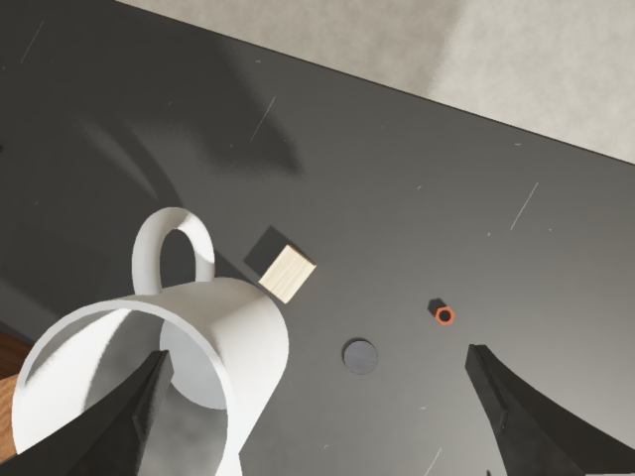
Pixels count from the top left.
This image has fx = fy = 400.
Let me know the depth of the mug at [129, 336]. -> Looks like 20.3 centimeters.
Let me know the depth of the nut at [449, 317]. -> Looks like 22.5 centimeters.
Let me know the depth of the coin at [360, 357]. -> Looks like 23.1 centimeters.
Let me know the depth of the block at [287, 273]. -> Looks like 22.4 centimeters.
Let me know the depth of pixel [572, 411]. -> Looks like 22.2 centimeters.
